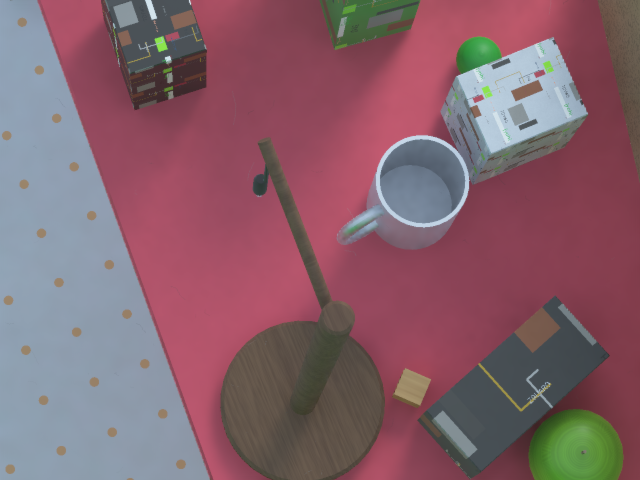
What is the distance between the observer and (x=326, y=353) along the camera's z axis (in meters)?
1.46

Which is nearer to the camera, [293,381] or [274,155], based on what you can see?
[274,155]

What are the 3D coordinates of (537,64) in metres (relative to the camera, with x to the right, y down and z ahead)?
(0.163, -0.132, 1.787)

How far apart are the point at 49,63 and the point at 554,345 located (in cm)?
95.2

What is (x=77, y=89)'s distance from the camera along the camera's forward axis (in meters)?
1.89

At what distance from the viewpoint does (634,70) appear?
1841 mm

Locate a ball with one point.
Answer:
(476, 53)

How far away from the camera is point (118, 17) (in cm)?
177.5

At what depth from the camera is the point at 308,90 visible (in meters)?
1.90

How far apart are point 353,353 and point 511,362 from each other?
0.13 metres

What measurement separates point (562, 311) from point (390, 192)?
177 millimetres

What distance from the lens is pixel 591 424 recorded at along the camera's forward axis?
5.916ft

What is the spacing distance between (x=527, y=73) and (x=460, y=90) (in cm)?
5.2

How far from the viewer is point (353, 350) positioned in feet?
6.07

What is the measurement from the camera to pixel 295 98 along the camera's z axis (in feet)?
6.22

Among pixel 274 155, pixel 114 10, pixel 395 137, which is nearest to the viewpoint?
pixel 274 155

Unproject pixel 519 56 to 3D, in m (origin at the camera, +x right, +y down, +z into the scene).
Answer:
(0.150, -0.138, 1.787)
